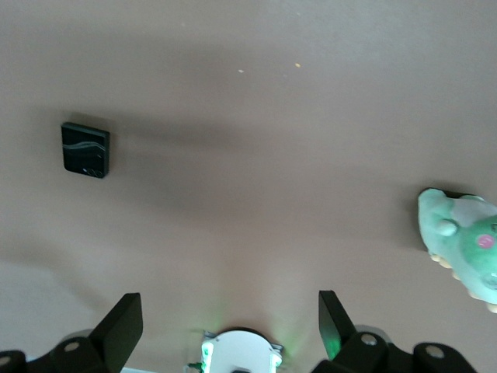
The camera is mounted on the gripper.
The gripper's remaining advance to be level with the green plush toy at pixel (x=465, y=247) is 22.0 centimeters.
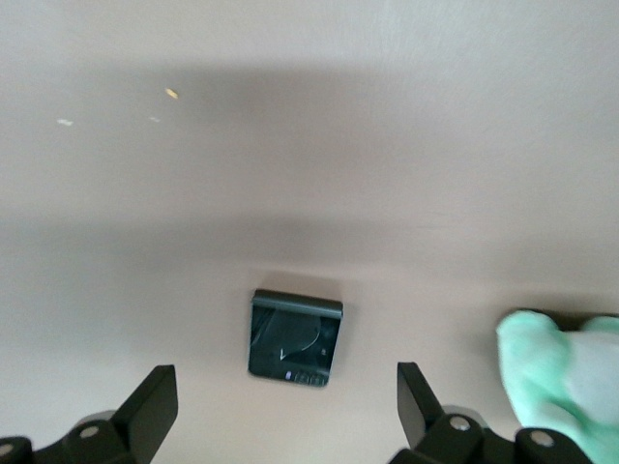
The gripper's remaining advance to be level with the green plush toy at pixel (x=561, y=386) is 5.5 centimeters.
